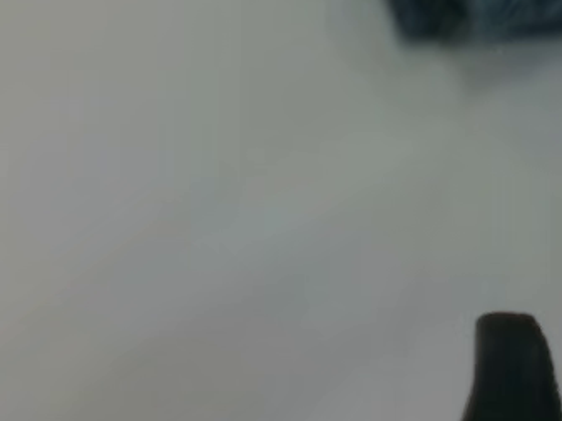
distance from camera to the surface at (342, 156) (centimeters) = 47
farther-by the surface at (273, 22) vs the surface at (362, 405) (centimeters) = 8
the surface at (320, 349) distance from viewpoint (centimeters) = 43
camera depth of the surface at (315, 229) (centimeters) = 46
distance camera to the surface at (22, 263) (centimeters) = 47
